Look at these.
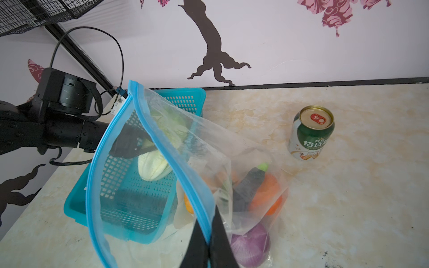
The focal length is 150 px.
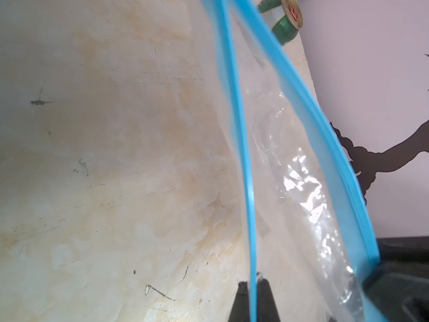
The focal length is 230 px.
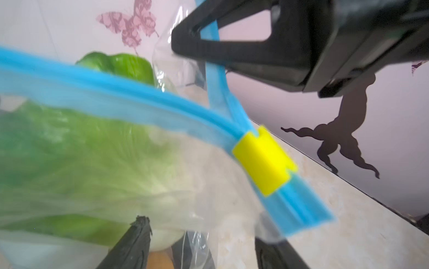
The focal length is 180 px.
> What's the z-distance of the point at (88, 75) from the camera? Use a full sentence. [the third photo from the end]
The depth of the point at (88, 75) is 28 inches.
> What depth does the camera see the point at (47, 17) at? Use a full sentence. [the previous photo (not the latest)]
The point at (47, 17) lies at roughly 9 inches from the camera.
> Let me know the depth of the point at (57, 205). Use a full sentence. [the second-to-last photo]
From the lens, the point at (57, 205) is about 8 inches away.
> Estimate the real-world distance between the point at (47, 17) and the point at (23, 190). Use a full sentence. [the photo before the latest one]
The point at (23, 190) lies at a distance from the point at (47, 17) of about 6 inches.
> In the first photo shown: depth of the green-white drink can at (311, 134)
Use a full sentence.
The camera is separated from the green-white drink can at (311, 134) by 11 inches.
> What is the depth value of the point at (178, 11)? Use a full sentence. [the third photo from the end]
Looking through the camera, the point at (178, 11) is about 18 inches away.
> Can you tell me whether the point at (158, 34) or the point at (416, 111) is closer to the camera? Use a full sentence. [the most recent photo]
For the point at (158, 34) versus the point at (416, 111), closer to the camera is the point at (416, 111).
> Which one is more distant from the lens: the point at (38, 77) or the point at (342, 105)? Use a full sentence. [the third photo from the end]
Of the pair the point at (38, 77) and the point at (342, 105), the one farther out is the point at (38, 77).
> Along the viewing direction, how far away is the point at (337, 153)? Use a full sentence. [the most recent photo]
Relative to the camera, the point at (337, 153) sits at a depth of 21 inches.
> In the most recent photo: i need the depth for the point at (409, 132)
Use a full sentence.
Along the camera's viewing axis, the point at (409, 132) is 17 inches out.
